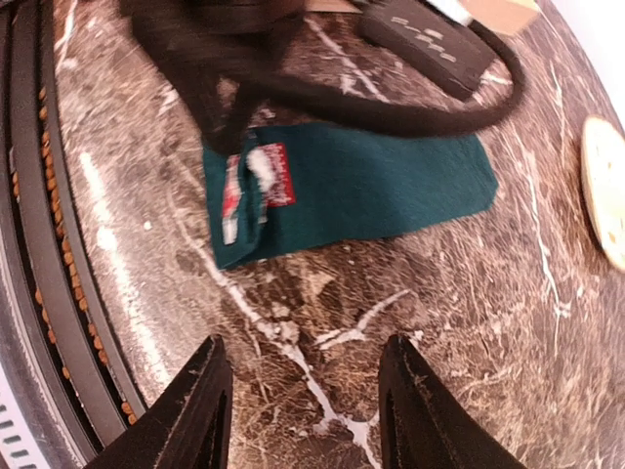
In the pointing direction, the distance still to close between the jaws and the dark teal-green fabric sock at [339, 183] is 13.7 centimetres.
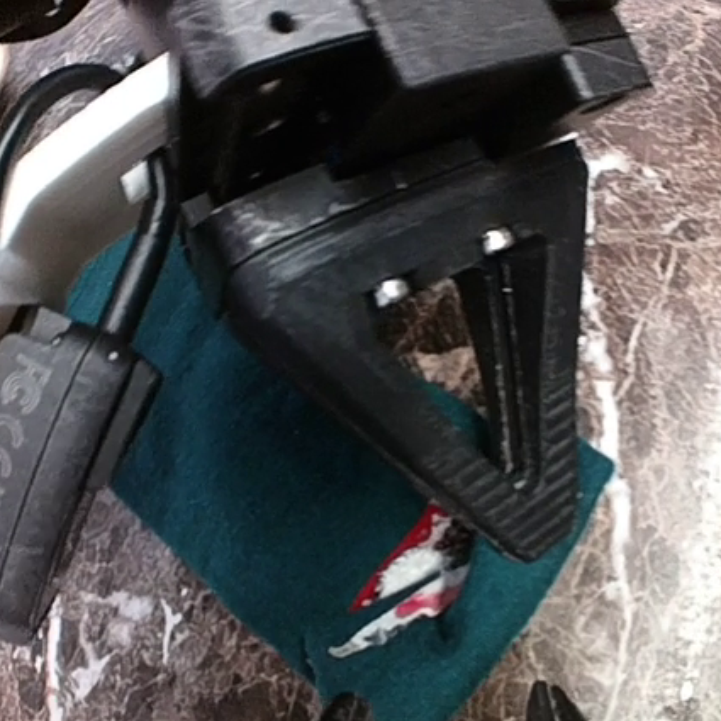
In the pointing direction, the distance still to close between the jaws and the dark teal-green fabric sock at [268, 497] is 6.4 centimetres.
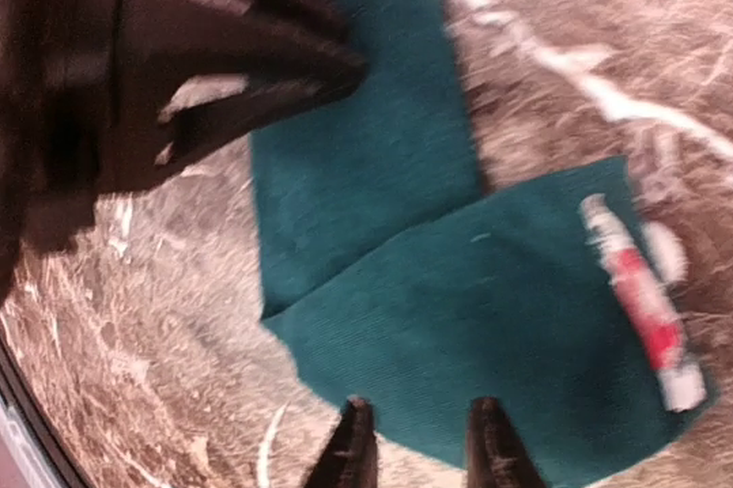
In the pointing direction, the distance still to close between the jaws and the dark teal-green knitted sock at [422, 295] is 4.2 centimetres.
